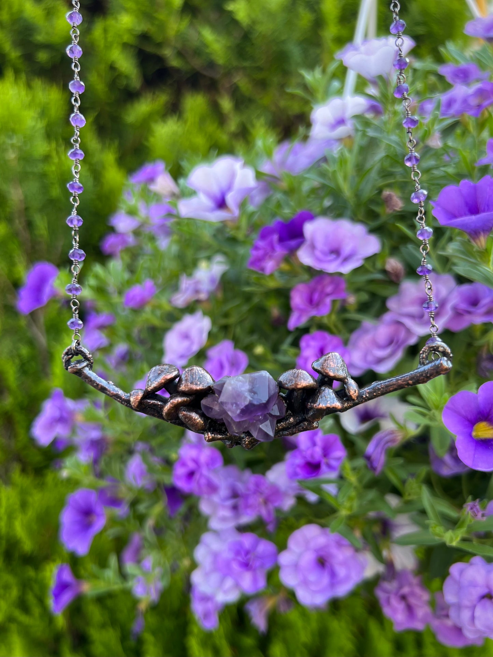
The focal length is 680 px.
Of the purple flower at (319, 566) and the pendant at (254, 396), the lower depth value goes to the pendant.
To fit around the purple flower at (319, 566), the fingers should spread three centimetres.
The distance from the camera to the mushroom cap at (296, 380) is sixteen centimetres.
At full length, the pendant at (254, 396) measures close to nine centimetres.
